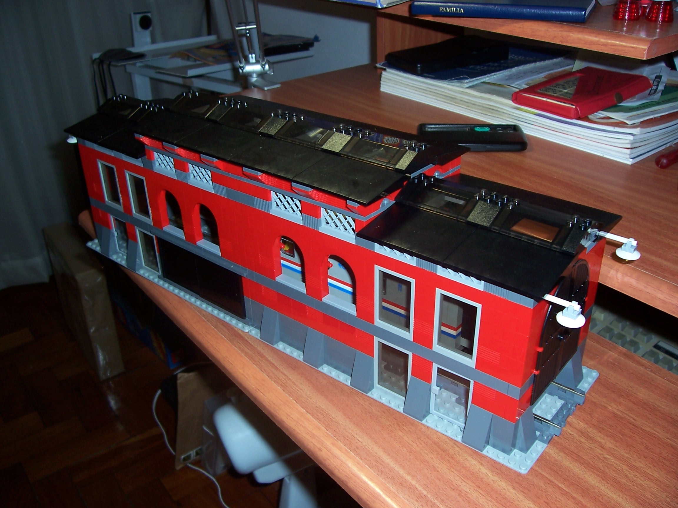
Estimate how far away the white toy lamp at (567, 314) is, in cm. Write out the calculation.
Edges: (543, 296), (584, 324)
Real span ≈ 2.8 cm
Apparent span = √((584 − 543)² + (324 − 296)²) = 50 px
Focal length ≈ 670 px
Depth = focal length × real span / apparent span = 670 × 2.8 / 50 = 37.5 cm
